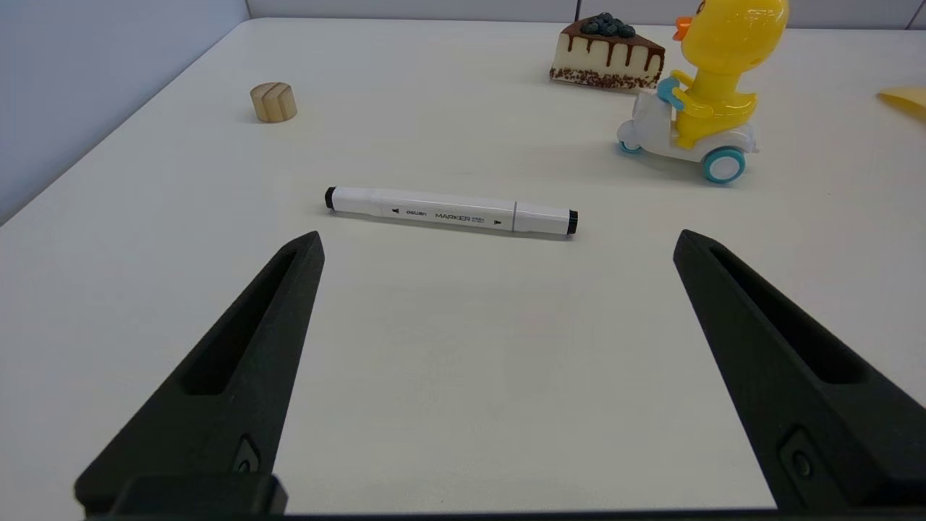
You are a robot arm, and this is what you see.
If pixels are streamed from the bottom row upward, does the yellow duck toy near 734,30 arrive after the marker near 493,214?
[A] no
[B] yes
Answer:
[B] yes
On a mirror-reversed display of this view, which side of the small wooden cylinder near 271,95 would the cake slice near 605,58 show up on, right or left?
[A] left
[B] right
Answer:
[A] left
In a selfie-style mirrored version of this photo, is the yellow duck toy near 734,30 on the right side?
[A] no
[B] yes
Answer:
[A] no
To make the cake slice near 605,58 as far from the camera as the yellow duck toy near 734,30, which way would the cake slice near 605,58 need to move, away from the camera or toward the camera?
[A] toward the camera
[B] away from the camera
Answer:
[A] toward the camera
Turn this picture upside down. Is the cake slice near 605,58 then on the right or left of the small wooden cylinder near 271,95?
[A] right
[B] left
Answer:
[B] left
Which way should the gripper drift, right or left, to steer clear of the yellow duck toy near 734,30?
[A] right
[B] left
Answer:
[B] left
